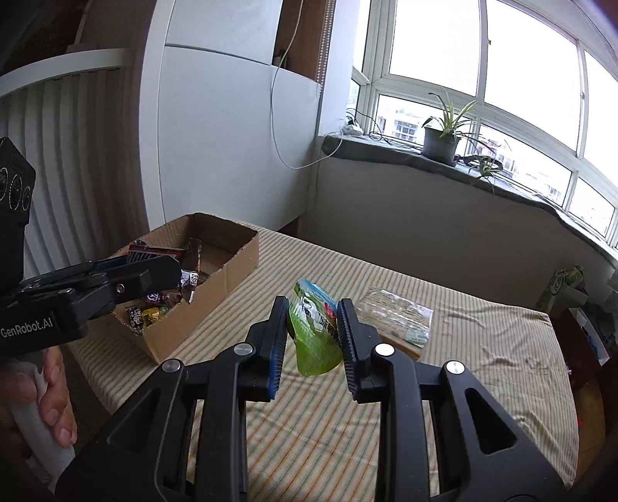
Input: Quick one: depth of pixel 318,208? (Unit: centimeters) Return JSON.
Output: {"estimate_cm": 91.9}
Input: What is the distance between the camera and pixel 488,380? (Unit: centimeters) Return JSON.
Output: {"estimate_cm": 22.1}
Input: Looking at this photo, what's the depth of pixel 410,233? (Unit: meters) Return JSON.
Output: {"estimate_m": 0.783}
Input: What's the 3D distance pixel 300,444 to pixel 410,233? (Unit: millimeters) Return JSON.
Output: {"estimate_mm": 751}
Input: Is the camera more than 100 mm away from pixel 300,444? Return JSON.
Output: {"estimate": true}
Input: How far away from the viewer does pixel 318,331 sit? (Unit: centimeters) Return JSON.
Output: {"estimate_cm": 9.4}
